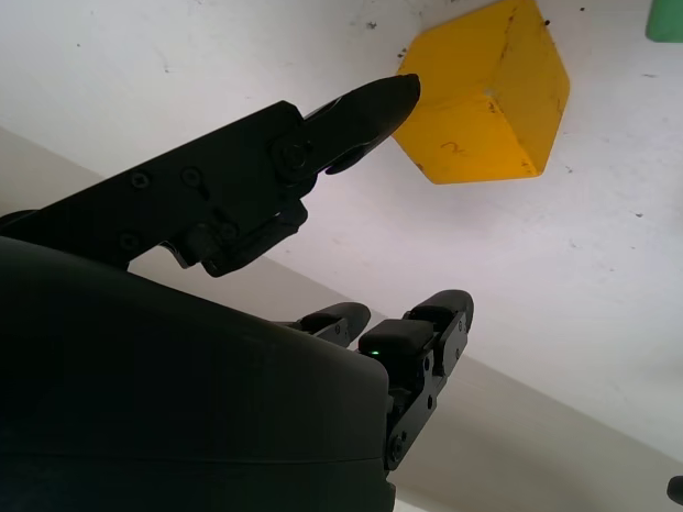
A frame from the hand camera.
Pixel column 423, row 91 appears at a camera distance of 15.6 centimetres.
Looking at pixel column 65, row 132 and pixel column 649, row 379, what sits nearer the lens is pixel column 649, row 379.
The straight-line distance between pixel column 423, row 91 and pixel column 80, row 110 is 43.3 centimetres.
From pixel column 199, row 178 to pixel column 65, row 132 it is 58.8 centimetres.
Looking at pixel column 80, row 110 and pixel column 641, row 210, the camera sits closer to pixel column 641, row 210.
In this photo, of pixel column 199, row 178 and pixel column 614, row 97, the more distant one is pixel column 614, row 97.
